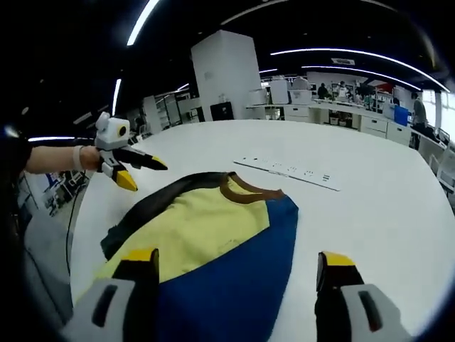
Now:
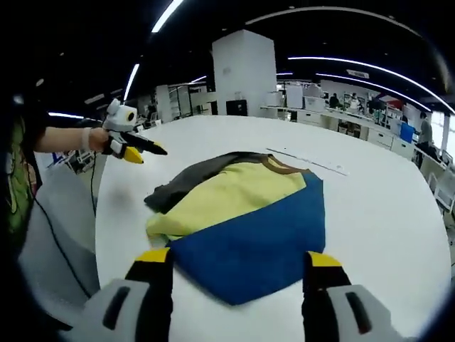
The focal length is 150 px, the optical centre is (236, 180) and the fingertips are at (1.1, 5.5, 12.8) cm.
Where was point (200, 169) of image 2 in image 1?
[151, 201]
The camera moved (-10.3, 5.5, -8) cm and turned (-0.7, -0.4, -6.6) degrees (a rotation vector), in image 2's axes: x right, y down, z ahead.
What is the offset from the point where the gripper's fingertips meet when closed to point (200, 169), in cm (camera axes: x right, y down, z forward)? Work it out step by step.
Same point in image 1: (151, 201)
Lens distortion: too large to triangulate
Depth ≈ 35.4 cm
Right of the camera ≈ -8.5 cm
Down from the camera ≈ -2.8 cm
From the fingertips = (right, down, depth) − fingertips = (-8.5, -2.8, 35.4) − (1.1, 5.5, 12.8) = (-9.6, -8.3, 22.6) cm
Between the fingers? no
